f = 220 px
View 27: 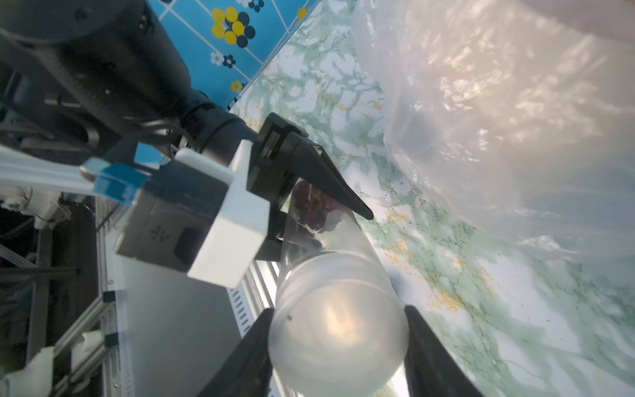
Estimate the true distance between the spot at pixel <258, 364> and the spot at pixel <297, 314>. About 1.9 cm.
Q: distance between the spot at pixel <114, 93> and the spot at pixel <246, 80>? About 56.5 cm.
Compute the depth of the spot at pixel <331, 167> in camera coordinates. About 17.1 cm.
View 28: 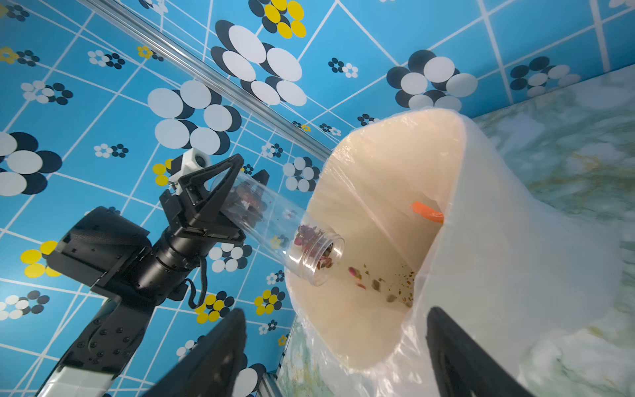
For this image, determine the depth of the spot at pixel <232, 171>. About 26.9 cm.
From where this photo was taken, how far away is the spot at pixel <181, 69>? About 63.6 cm.
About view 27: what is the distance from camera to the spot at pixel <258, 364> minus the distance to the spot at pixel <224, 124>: About -9.4 cm.
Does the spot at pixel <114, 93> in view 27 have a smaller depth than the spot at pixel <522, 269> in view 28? Yes.
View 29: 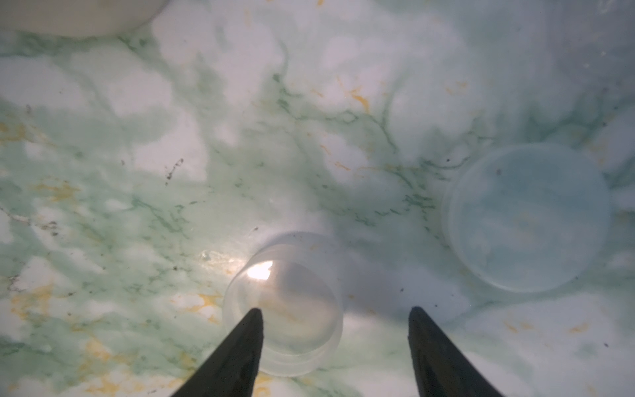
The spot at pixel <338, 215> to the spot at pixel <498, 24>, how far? About 9.6 cm.
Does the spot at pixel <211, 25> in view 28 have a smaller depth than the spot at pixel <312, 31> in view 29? No.
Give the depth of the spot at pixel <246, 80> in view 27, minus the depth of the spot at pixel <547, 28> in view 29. 53.5 cm.
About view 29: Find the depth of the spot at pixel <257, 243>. About 10.4 cm.
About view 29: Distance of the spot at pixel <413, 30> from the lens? About 8.9 cm.
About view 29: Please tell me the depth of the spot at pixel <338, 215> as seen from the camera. About 10.1 cm.
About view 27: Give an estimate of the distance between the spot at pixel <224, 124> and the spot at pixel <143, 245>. About 11.4 cm.
